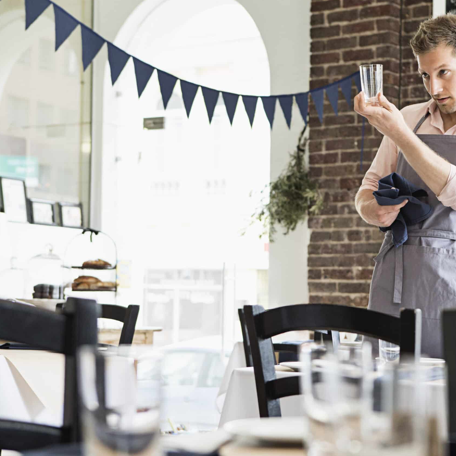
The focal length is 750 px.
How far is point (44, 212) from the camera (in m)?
5.055
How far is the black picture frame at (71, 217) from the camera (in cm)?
519.9
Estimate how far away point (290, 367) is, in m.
1.900
